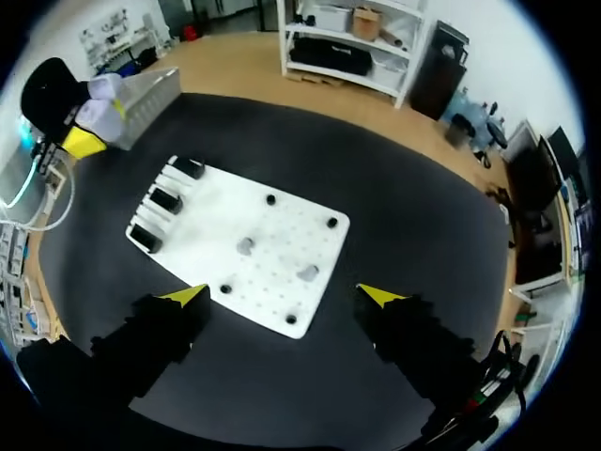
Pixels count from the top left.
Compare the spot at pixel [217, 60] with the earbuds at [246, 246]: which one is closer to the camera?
earbuds at [246, 246]
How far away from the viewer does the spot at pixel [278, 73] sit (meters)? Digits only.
1.62
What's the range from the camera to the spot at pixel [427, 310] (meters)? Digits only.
0.06
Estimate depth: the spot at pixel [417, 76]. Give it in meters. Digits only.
1.27
